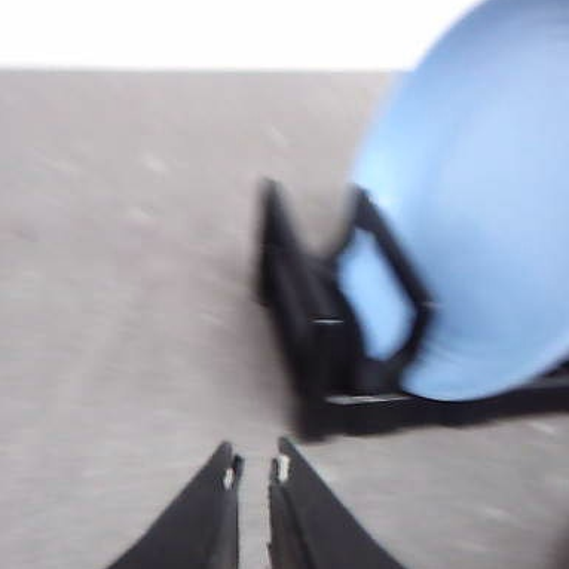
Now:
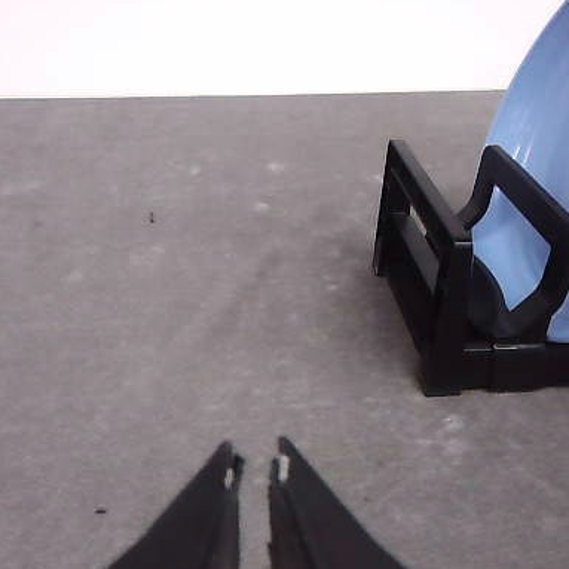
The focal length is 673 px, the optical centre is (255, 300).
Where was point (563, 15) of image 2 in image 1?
[432, 61]
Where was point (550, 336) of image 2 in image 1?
[411, 388]
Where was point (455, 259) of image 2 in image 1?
[327, 335]
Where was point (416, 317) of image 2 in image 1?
[293, 362]
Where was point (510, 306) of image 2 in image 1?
[377, 356]
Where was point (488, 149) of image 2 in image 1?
[355, 188]
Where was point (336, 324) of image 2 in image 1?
[217, 364]
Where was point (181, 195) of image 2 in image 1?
[56, 203]
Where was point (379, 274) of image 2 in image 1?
[261, 303]
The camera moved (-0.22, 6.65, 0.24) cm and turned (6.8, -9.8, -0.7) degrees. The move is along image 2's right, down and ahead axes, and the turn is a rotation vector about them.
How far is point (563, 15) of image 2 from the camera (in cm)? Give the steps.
Match in image 1: (432, 61)
Lens distortion: small
Corrected for the turn = (432, 61) rotated by (-6.8, 9.8, 0.7) degrees = (556, 139)
Disparity in y = 139 − 15 = 124 px
Pixels from centre = 139 − 300 = -161 px
Depth = (focal length × move down − pixels from centre × move ahead) / disparity = (673 × 6.65 − (-161) × 0.24) / 124 = (4475.45 − (-38.64)) / 124 = 4514.09 / 124 = 36.4 cm
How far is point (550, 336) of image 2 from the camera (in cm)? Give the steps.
Match in image 1: (411, 388)
Lens distortion: small
Corrected for the turn = (411, 388) rotated by (-6.8, 9.8, 0.7) degrees = (543, 482)
Disparity in y = 482 − 336 = 146 px
Pixels from centre = 482 − 300 = 182 px
Depth = (focal length × move down − pixels from centre × move ahead) / disparity = (673 × 6.65 − 182 × 0.24) / 146 = (4475.45 − 43.68) / 146 = 4431.77 / 146 = 30.4 cm
